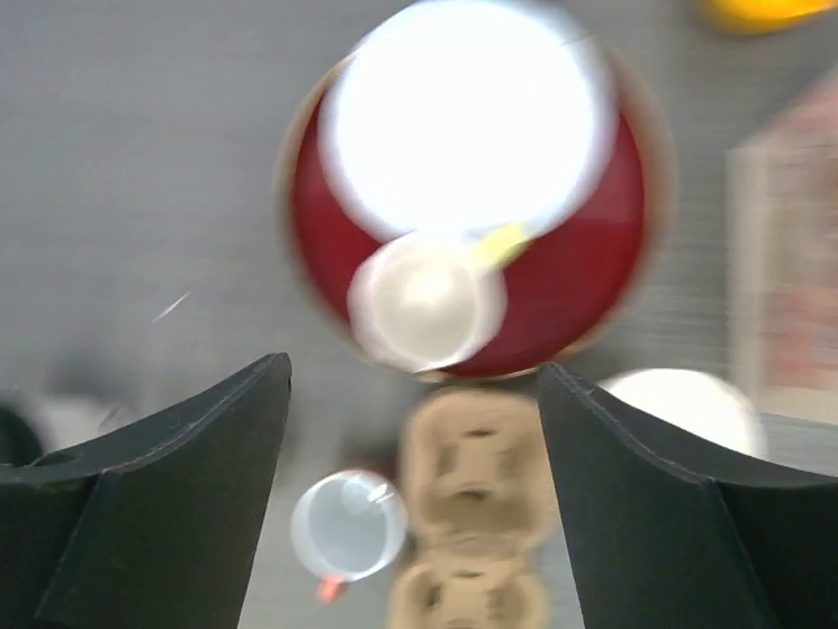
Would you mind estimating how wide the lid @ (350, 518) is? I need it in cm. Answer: 7.7cm.
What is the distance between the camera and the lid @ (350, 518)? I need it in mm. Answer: 354mm.
